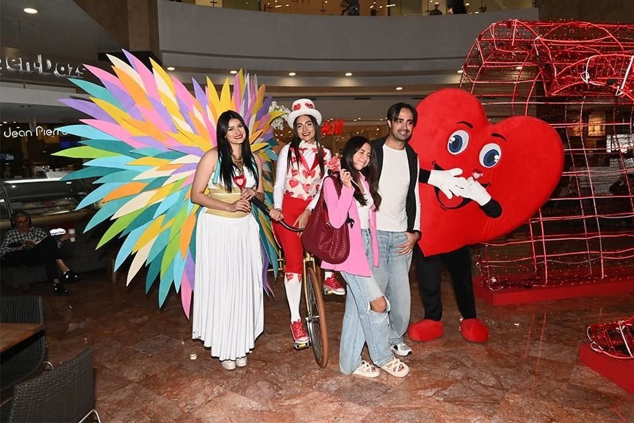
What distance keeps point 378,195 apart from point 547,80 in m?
2.07

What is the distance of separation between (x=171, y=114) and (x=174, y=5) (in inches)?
246

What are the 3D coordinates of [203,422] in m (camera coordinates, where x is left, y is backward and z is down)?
(0.61, -2.39, 1.12)

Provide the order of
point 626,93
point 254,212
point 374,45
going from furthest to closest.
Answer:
point 374,45 → point 254,212 → point 626,93

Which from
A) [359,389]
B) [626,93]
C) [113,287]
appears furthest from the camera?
[113,287]

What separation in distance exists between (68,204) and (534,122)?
17.8 feet

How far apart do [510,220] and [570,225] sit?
614 cm

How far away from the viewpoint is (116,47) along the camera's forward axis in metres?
6.56

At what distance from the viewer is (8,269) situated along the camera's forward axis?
15.9ft

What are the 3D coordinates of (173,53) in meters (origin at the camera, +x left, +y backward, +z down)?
(2.60, -8.14, -2.86)

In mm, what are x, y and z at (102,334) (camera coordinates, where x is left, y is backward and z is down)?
(1730, -3629, 994)

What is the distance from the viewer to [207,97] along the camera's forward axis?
2.88m

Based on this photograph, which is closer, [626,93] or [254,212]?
[626,93]

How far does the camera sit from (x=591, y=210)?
7.21m

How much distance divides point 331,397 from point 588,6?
31.1 ft

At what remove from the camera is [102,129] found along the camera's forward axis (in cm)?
264

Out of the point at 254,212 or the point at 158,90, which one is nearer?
the point at 158,90

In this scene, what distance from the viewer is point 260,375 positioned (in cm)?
286

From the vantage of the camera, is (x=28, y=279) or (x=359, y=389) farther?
(x=28, y=279)

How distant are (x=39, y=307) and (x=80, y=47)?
5.45 metres

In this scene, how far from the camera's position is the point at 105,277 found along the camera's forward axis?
5.28 meters

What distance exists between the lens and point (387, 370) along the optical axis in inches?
108

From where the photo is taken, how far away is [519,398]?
2.50 metres
